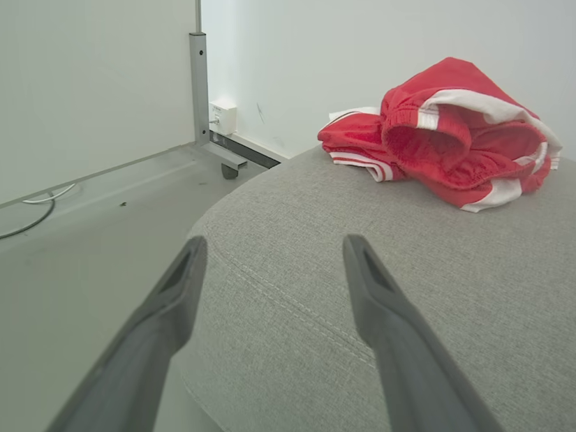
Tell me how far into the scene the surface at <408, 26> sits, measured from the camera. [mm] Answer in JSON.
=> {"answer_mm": 737}
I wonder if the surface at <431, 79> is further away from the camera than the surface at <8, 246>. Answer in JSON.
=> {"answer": false}
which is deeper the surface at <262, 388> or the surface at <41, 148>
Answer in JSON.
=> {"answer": "surface at <41, 148>"}
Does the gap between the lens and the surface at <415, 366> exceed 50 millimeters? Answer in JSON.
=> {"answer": true}
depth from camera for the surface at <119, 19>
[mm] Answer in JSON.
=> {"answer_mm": 749}
